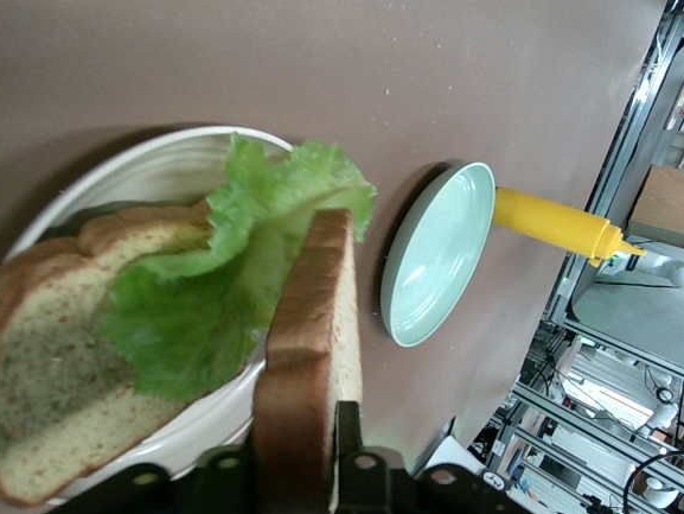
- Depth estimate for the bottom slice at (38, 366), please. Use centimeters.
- approx. 15.5 cm
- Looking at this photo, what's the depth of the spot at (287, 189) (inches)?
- approx. 8.0 in
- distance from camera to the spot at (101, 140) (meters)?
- approx. 0.186 m
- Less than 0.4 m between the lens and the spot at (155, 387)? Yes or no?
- yes
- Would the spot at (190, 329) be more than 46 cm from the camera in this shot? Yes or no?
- no
